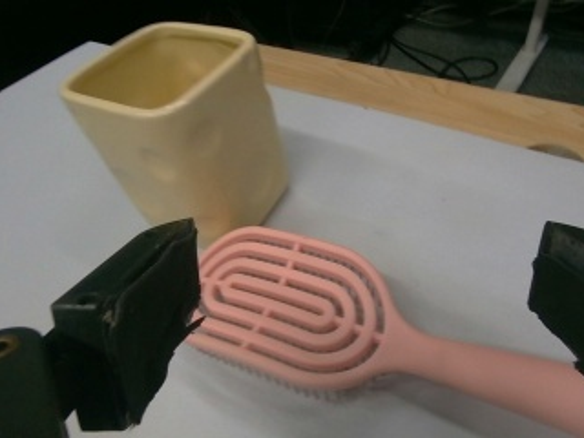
Q: Would you say point (176, 134) is behind point (145, 283), depth-wise, from the camera's view?
A: yep
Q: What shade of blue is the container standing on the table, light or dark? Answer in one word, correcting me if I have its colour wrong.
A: Yellow
Q: In the actual world, the brush at (303, 302) is how far from the cup at (181, 119)? (Unit: mm)
A: ~102 mm
Q: Distance to point (531, 132) exceeds distance to the cup at (181, 119) by how much? (Unit: mm)
A: Estimated 129 mm.
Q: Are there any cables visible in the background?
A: Yes, dark cables
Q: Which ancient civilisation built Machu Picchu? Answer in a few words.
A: The Inca
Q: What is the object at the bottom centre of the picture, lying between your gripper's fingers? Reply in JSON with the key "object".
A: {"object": "hairbrush"}
